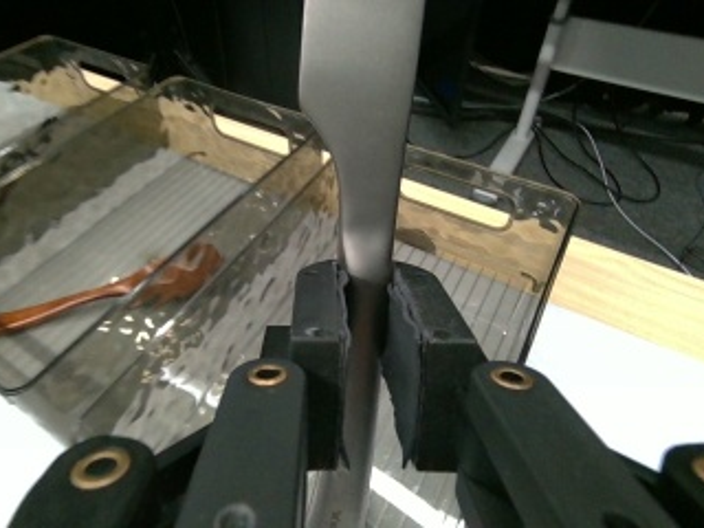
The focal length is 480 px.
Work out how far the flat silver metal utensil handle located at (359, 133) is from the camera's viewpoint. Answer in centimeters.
8.6 cm.
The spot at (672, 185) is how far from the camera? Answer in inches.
60.1 in.
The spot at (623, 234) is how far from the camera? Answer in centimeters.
138.0 cm.
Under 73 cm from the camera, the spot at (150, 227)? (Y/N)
Y.
